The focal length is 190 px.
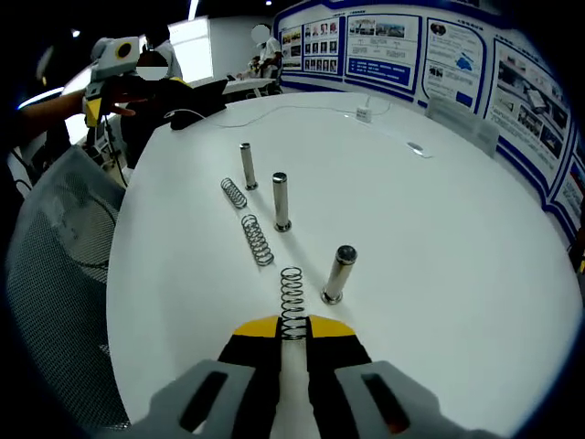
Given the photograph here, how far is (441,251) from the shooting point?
0.543 ft

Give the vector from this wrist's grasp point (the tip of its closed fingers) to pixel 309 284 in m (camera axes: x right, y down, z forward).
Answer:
(0.007, -0.015, 0.024)

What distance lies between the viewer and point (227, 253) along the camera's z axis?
0.17 meters

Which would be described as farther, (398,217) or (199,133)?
(199,133)

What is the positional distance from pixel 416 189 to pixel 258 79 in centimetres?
259.3

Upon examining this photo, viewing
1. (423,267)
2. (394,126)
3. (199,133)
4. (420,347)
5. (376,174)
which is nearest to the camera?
(420,347)

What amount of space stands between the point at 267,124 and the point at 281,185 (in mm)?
342

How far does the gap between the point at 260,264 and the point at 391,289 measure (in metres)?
0.11

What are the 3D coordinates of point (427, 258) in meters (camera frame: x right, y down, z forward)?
(0.133, 0.032, 0.161)

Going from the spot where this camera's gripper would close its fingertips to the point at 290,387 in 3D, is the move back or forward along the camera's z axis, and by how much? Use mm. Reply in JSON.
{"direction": "back", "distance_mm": 31}

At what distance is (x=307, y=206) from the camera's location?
0.21 metres

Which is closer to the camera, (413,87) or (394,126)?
(394,126)

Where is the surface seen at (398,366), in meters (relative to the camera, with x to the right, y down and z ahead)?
(0.075, 0.102, 0.098)

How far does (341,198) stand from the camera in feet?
0.72

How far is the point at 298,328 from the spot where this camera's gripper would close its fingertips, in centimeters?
1.1

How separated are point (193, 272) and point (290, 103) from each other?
2.132ft

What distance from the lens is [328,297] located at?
0.14 metres

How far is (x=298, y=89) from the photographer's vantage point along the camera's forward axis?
3.32 meters

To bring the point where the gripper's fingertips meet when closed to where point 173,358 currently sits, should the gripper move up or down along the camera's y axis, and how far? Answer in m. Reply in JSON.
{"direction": "down", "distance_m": 0.040}

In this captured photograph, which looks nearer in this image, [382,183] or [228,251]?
[228,251]

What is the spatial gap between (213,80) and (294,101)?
421.7cm

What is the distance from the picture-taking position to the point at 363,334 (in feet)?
0.39

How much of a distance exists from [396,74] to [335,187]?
2.41m

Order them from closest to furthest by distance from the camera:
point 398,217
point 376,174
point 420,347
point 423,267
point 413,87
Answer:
point 420,347
point 423,267
point 398,217
point 376,174
point 413,87

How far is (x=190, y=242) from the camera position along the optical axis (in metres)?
0.18

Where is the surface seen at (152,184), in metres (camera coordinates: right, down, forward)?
(-0.247, -0.073, 0.259)

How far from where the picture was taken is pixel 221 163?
0.29 m
